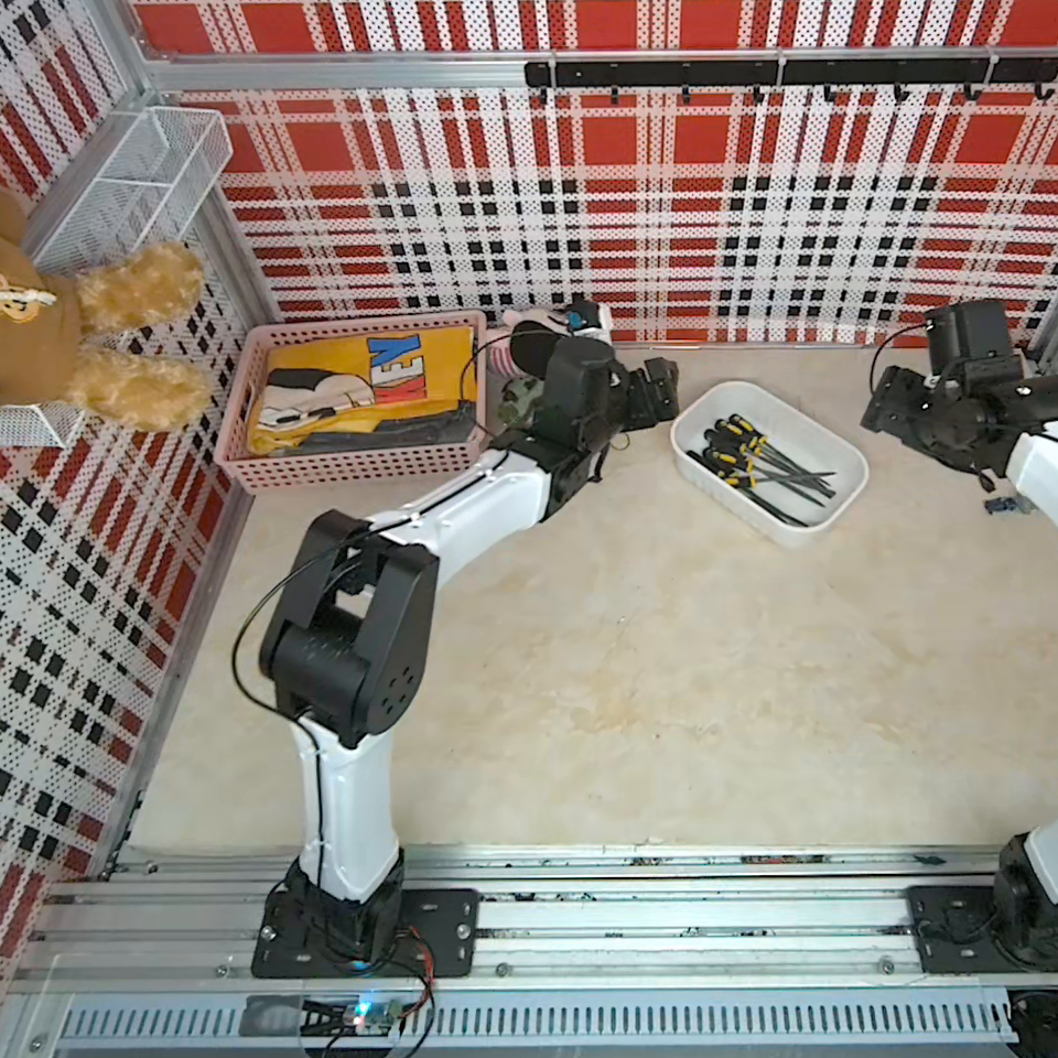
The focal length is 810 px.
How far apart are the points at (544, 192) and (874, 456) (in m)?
0.576
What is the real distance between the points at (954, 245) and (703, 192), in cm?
37.4
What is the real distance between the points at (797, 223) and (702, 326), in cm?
23.0
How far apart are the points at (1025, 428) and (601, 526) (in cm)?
57.9
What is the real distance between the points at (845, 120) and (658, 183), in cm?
24.7
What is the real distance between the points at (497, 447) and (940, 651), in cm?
58.4
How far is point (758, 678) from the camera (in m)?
0.911
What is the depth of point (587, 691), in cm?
90.5
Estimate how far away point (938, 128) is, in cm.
100.4
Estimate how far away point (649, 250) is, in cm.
116.1
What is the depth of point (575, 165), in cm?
104.5
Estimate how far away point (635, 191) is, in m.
1.080
